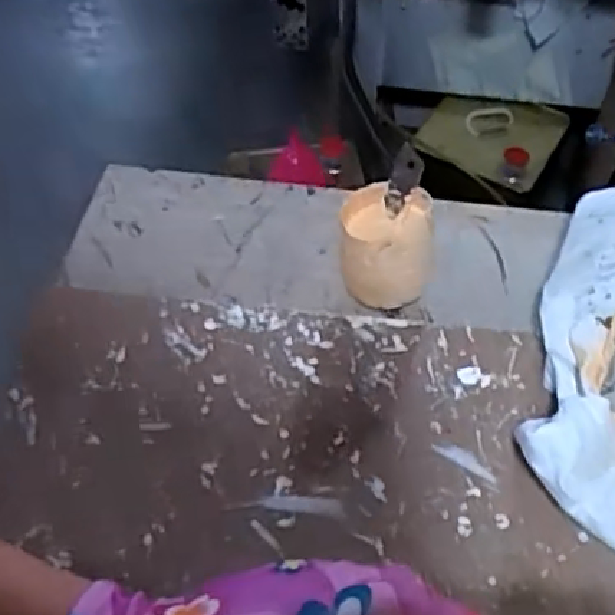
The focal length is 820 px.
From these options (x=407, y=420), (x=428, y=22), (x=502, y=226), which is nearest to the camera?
(x=407, y=420)

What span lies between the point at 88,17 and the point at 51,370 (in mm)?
2349

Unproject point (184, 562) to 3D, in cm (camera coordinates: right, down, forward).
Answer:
(-6.2, 13.1, 44.2)

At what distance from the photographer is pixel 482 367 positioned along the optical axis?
0.51 meters

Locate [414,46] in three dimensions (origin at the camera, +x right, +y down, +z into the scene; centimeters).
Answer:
(20.3, -49.4, 149.7)

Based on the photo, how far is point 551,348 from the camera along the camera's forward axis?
47.7cm

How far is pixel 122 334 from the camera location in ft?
1.72

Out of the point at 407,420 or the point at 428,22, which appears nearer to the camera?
the point at 407,420

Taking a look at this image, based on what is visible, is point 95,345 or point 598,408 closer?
point 598,408

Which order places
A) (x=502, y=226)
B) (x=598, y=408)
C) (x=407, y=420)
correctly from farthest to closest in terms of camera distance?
(x=502, y=226)
(x=407, y=420)
(x=598, y=408)

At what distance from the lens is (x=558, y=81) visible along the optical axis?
1490 millimetres

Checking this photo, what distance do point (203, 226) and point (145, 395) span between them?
14.0cm

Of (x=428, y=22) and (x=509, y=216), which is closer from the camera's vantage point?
(x=509, y=216)

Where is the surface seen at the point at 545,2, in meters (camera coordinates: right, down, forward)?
(0.413, -0.531, 1.347)

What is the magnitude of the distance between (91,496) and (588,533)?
0.872 ft

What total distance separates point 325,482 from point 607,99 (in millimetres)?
1214

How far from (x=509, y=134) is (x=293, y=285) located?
1135mm

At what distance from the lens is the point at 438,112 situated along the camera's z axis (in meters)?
1.60

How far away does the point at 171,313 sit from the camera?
0.53 metres

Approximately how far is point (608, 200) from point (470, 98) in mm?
1098

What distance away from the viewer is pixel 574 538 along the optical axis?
1.440 ft

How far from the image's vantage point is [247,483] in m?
0.46

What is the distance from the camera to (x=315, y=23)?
1.48 meters
